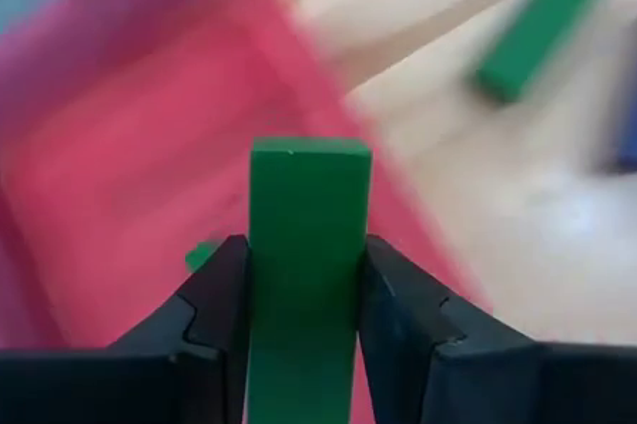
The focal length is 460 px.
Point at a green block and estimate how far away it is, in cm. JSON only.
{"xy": [553, 13], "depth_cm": 20.2}
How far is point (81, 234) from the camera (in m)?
0.249
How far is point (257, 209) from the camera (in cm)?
8.9
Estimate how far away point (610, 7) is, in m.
0.211
